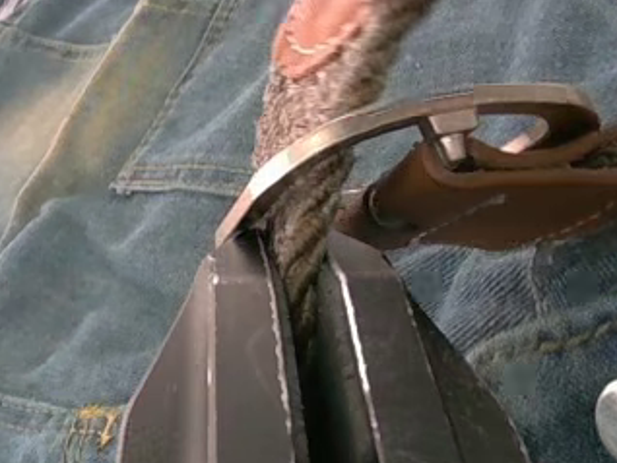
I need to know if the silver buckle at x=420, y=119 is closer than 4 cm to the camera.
no
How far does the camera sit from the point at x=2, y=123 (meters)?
around 0.381 m
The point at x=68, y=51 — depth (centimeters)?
around 38.7 cm
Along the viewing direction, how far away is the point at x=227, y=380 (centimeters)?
around 6.5 cm
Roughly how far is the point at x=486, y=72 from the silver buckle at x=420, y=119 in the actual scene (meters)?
around 0.114 m
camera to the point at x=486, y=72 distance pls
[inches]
around 7.4 in
